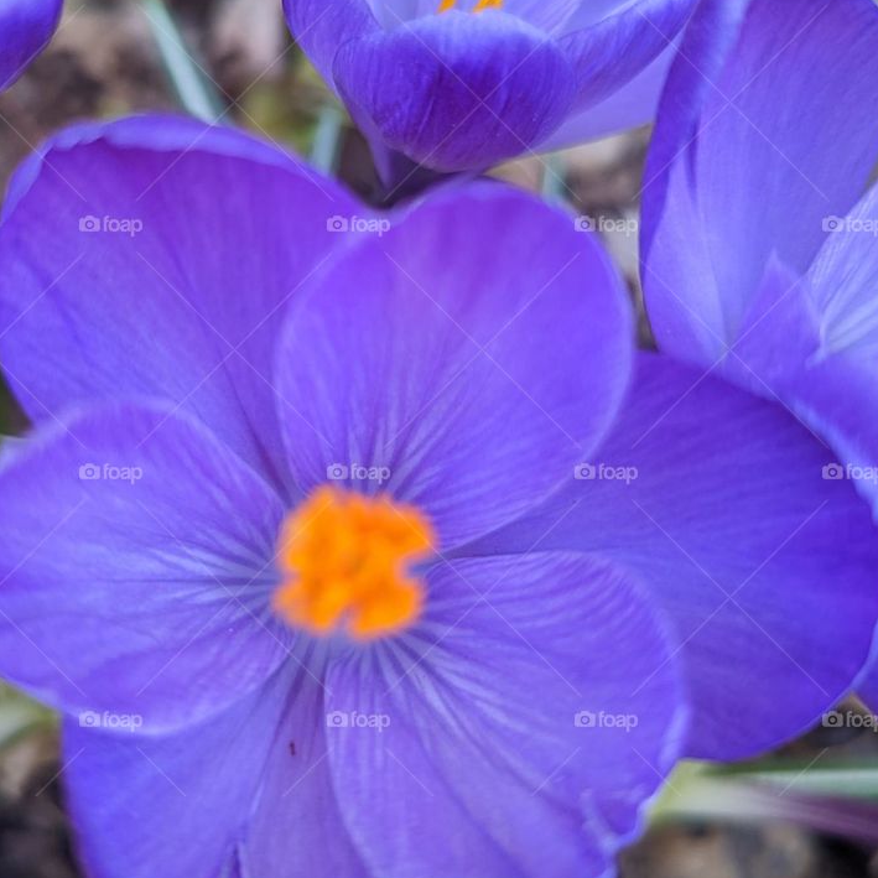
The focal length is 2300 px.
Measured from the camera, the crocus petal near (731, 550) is 16.7 cm away.
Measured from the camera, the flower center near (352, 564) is 16.9 cm away.
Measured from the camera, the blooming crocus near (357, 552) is 16.9 cm away.
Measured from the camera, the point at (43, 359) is 16.5 cm away.
